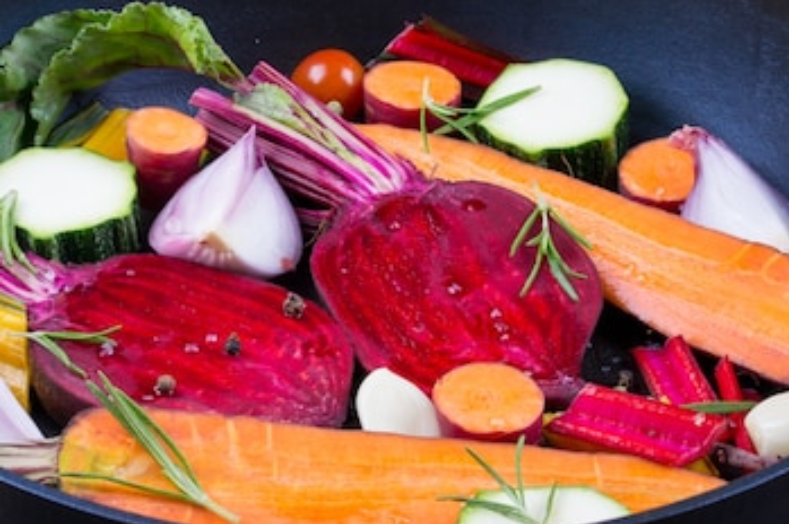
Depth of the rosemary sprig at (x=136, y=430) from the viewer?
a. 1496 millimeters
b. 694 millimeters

b.

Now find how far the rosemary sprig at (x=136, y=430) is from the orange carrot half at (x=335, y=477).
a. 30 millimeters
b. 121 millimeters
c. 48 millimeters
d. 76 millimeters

c.

